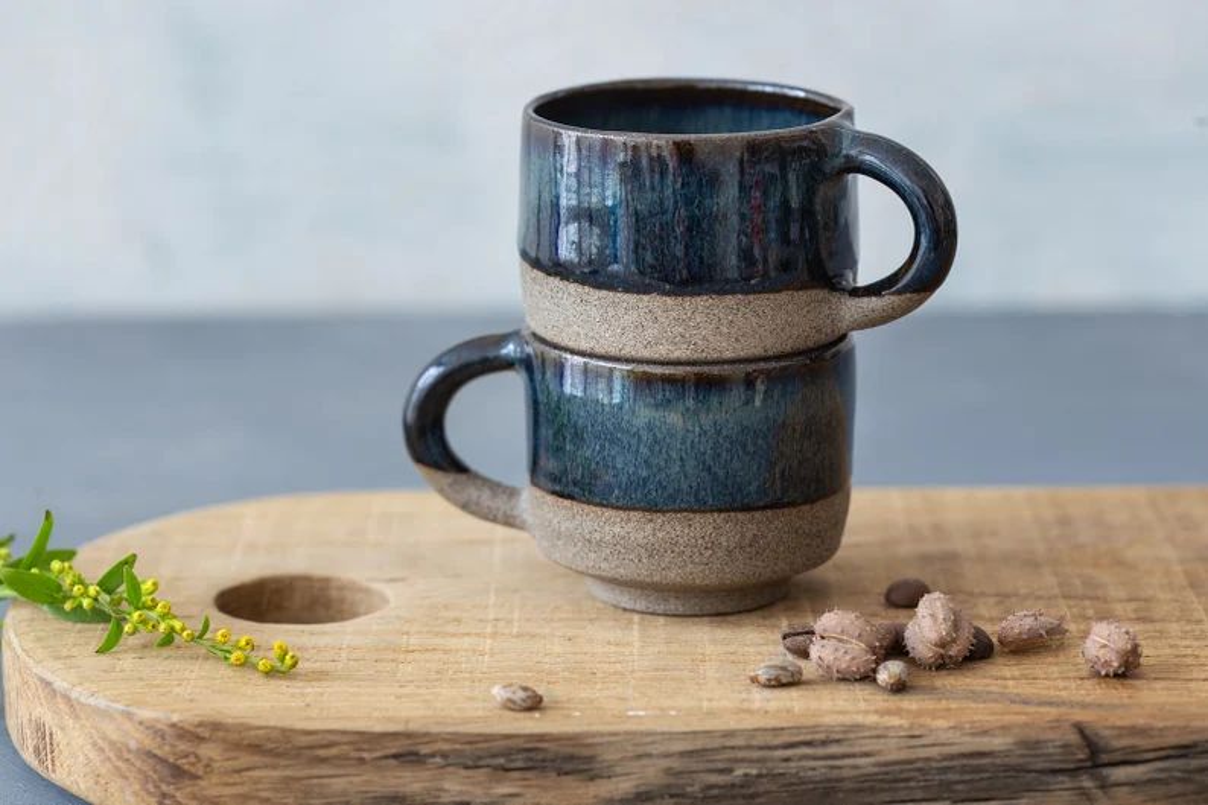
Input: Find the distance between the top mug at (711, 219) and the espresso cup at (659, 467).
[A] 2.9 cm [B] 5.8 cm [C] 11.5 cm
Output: B
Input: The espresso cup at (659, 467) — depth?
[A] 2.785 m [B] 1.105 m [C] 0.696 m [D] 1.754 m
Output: C
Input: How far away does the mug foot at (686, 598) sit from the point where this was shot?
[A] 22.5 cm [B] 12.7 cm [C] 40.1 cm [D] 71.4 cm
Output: D
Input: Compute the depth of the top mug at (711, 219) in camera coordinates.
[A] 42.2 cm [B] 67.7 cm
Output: B
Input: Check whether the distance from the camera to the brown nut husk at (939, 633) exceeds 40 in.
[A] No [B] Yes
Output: A
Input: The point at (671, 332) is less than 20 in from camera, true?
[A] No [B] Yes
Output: A
